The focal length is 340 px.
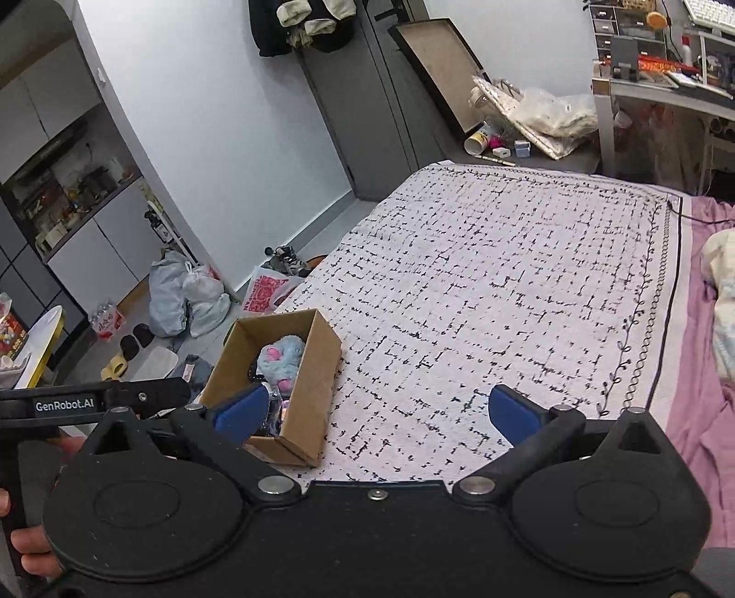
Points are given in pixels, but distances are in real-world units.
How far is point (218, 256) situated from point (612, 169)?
153.3cm

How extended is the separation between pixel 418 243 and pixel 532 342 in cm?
31.5

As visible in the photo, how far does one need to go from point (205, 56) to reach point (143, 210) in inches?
55.30

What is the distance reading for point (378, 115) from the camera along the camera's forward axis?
143.3 cm

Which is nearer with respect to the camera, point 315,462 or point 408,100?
point 315,462

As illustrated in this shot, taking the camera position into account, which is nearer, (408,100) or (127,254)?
(408,100)

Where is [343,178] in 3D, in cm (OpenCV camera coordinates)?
(-19.3, -70.2, 185.2)

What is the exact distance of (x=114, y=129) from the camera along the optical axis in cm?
178.3

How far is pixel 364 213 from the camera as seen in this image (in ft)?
5.959

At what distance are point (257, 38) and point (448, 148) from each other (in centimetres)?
102.5

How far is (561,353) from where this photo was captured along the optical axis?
36.6cm

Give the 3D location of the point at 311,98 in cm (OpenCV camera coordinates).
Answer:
(-34.4, -105.9, 153.0)

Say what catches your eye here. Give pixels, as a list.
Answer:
- pink sheet (703, 367)

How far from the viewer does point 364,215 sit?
71.08 inches

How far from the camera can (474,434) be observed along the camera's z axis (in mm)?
347

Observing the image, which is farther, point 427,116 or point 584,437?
point 427,116

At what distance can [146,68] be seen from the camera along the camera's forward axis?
0.876 metres

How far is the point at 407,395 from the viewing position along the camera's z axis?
42.1 centimetres
